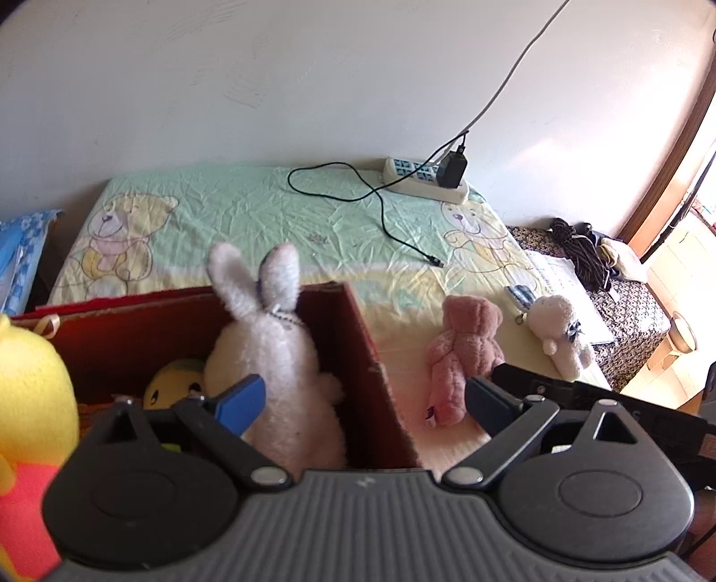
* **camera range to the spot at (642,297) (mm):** 923
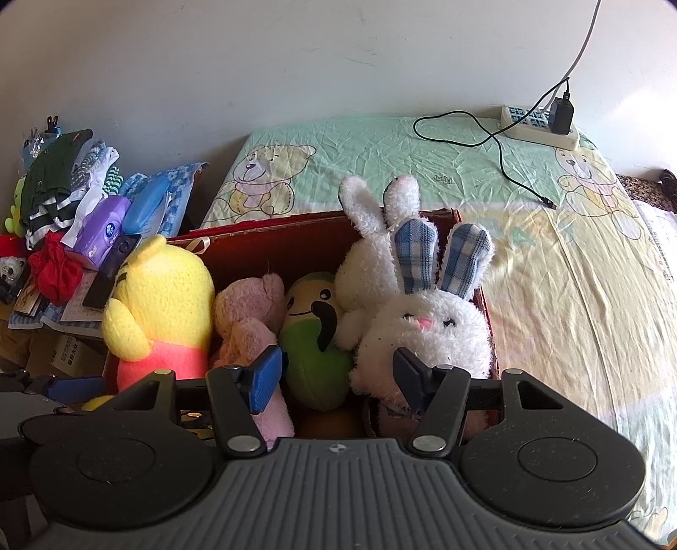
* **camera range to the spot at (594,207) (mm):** 390
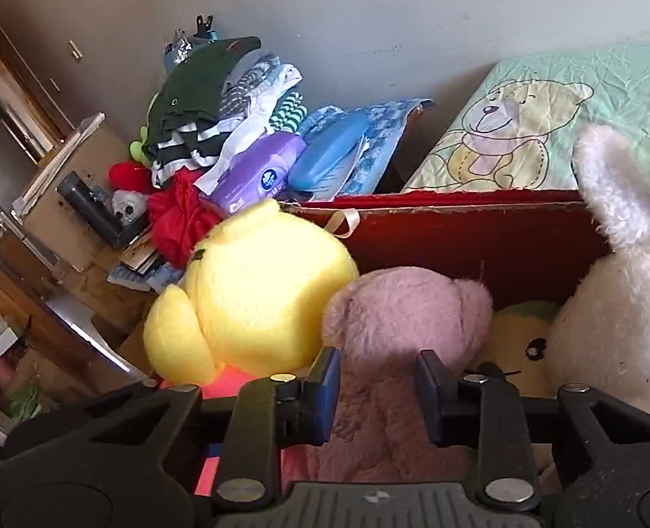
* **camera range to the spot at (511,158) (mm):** 415
